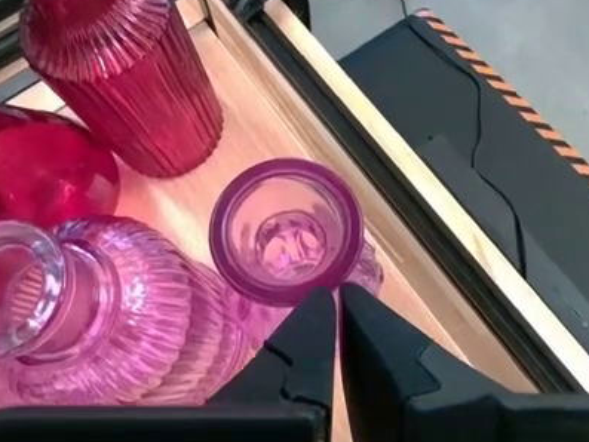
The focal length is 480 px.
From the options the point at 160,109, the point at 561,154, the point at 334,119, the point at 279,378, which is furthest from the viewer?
the point at 561,154

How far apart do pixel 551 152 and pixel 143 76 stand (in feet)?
4.368

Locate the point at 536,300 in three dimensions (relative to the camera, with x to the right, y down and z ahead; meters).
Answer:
(0.176, 0.058, 0.350)

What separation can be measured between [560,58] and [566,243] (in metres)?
0.551

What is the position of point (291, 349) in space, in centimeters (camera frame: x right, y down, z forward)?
(0.0, 1.9, 7.2)

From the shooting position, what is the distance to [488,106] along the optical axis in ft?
4.362

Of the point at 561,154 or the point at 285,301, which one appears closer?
the point at 285,301

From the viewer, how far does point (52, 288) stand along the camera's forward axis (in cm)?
10.2

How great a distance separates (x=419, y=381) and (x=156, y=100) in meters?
0.164

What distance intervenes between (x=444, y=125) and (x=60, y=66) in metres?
1.270

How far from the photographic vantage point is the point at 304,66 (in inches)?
16.62

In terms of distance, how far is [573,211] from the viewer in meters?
1.223

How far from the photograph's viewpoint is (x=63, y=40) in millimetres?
162

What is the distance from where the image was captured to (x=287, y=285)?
114 millimetres

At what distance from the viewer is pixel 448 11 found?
144.6cm

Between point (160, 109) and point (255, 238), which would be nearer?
point (255, 238)

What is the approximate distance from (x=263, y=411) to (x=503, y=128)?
141.7cm

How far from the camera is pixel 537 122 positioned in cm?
130.5

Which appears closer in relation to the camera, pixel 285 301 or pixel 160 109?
pixel 285 301

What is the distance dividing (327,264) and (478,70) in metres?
1.421

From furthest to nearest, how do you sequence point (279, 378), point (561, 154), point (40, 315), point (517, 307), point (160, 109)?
1. point (561, 154)
2. point (517, 307)
3. point (160, 109)
4. point (40, 315)
5. point (279, 378)

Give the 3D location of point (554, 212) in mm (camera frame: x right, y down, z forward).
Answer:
(658, -21, 1223)

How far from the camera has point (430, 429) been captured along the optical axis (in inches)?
2.07
